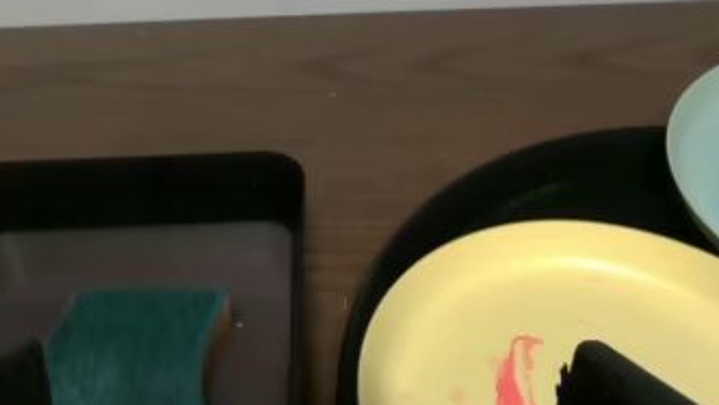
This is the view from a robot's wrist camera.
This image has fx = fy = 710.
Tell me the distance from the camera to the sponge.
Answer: 10.2 inches
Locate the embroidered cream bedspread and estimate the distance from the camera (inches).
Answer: embroidered cream bedspread not visible
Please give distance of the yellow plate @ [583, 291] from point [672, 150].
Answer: 3.7 inches
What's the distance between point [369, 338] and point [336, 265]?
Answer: 3.0 inches
